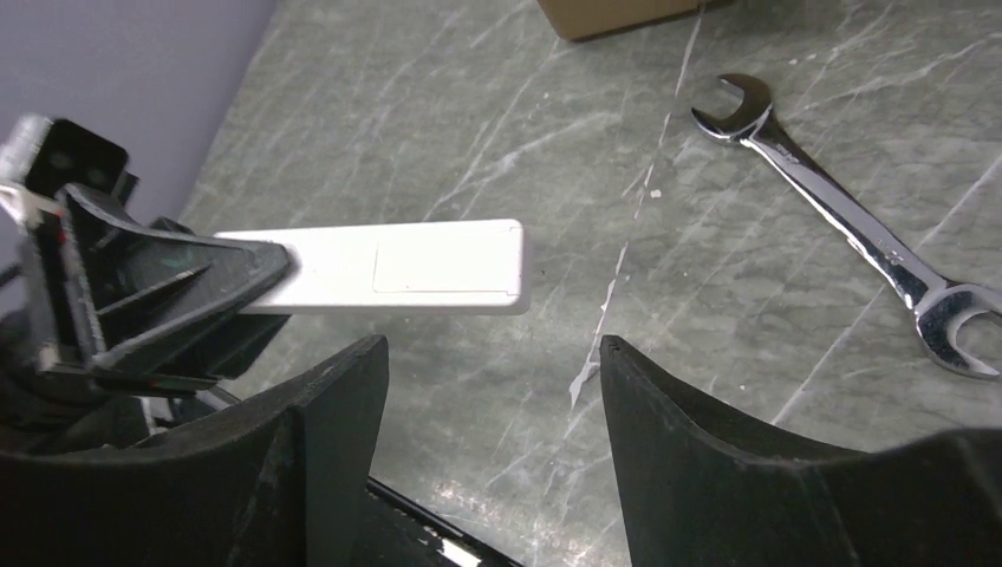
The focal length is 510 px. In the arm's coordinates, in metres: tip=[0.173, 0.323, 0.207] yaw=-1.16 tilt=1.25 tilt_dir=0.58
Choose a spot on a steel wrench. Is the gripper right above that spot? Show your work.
Steel wrench: at (944, 301)
Going straight down, the gripper lands at: (645, 405)
Gap right in the picture ≈ 0.157 m
Gap up in the picture ≈ 0.044 m
Picture right, in the arm's axes = (cos(yaw), sin(yaw)) = (cos(-1.16), sin(-1.16)) = (0.399, -0.917)
Picture up, in the arm's axes = (-sin(yaw), cos(yaw)) = (0.917, 0.399)
Move = gap right * picture right + gap up * picture up = 0.157 * (0.399, -0.917) + 0.044 * (0.917, 0.399) = (0.103, -0.126) m
New position = tip + move = (0.173, 0.323) + (0.103, -0.126) = (0.276, 0.197) m
Length of the move = sqrt(0.103^2 + (-0.126)^2) = 0.163 m
Lined up (within 0.02 m)? 0.163 >= 0.02, so no
